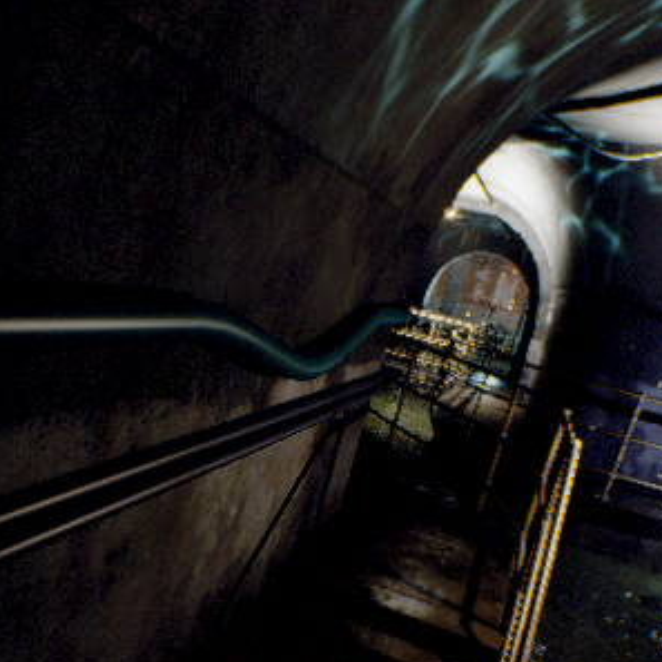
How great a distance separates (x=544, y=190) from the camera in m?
10.5

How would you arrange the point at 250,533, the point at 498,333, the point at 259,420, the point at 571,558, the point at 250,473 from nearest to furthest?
the point at 259,420 < the point at 250,473 < the point at 250,533 < the point at 571,558 < the point at 498,333

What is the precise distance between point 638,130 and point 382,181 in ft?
16.5

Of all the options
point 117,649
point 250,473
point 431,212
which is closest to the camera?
point 117,649

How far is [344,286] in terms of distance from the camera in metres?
3.90

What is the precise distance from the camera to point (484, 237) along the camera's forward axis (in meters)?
23.4

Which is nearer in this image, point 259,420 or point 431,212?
point 259,420

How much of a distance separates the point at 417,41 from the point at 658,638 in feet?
21.5

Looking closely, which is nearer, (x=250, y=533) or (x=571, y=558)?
(x=250, y=533)

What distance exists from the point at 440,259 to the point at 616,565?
1594 cm

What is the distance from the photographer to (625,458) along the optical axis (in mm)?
9950

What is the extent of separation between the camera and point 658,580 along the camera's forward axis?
8.50 meters

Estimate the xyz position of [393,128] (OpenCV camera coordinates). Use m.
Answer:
(0.25, -0.86, 3.40)

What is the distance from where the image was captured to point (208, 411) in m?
2.68

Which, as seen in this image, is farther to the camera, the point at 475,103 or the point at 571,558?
the point at 571,558

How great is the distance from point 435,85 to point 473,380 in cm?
1444

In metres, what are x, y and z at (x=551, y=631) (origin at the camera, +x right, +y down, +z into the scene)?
(2.12, 2.92, 6.71)

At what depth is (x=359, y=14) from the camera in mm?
2459

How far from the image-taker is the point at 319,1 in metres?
2.21

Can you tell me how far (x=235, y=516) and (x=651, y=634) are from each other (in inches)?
226

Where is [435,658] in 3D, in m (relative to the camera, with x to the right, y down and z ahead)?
(0.62, 1.93, 3.99)

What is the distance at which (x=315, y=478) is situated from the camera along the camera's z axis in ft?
15.2

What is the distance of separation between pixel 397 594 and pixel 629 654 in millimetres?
3624
